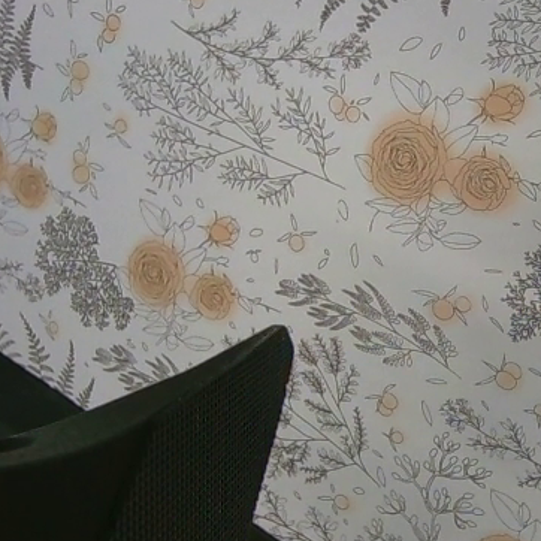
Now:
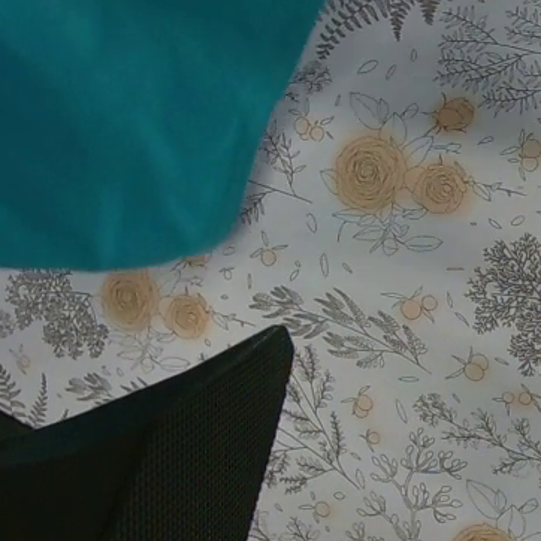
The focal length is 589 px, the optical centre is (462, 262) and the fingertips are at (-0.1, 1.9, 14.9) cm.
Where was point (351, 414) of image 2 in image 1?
[375, 411]
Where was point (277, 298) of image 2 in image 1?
[304, 285]
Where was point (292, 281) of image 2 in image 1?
[320, 270]
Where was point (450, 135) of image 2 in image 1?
[497, 125]
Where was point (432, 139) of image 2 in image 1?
[477, 129]
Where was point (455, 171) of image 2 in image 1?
[499, 165]
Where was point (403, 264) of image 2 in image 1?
[438, 261]
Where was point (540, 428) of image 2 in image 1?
out of view
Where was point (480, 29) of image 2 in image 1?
[537, 7]
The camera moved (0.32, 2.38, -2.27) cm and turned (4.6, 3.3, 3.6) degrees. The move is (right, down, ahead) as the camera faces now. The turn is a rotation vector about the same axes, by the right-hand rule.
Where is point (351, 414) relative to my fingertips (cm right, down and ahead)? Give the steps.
In image 1: (375, 411)
Lens distortion: small
Corrected for the turn = (375, 411) rotated by (-4.6, -3.3, -3.6) degrees = (349, 471)
Shift in y = 471 − 414 = 57 px
Pixels from centre = 471 − 262 = 209 px
Depth = (focal length × move down − pixels from centre × move ahead) / shift = (589 × 2.38 − 209 × (-2.27)) / 57 = (1401.82 − (-474.43)) / 57 = 1876.25 / 57 = 32.9 cm
Right of the camera = (x − centre x) × depth / focal length = (351 − 462) × 32.9 / 589 = -6.2 cm
Down from the camera = (y − centre y) × depth / focal length = (414 − 262) × 32.9 / 589 = 8.5 cm
From the fingertips = (right, down, depth) − fingertips = (-6.2, 8.5, 32.9) − (-0.1, 1.9, 14.9) = (-6.1, 6.6, 18.0) cm
Would closing now pinch that exact spot? no
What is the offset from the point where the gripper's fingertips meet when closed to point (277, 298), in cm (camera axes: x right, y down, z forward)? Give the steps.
In image 1: (304, 285)
Lens distortion: small
Corrected for the turn = (304, 285) rotated by (-4.6, -3.3, -3.6) degrees = (269, 345)
Shift in y = 345 − 298 = 47 px
Pixels from centre = 345 − 262 = 83 px
Depth = (focal length × move down − pixels from centre × move ahead) / shift = (589 × 2.38 − 83 × (-2.27)) / 47 = (1401.82 − (-188.41)) / 47 = 1590.23 / 47 = 33.8 cm
Right of the camera = (x − centre x) × depth / focal length = (277 − 462) × 33.8 / 589 = -10.6 cm
Down from the camera = (y − centre y) × depth / focal length = (298 − 262) × 33.8 / 589 = 2.1 cm
From the fingertips = (right, down, depth) − fingertips = (-10.6, 2.1, 33.8) − (-0.1, 1.9, 14.9) = (-10.5, 0.2, 18.9) cm
Would closing now pinch that exact spot? no
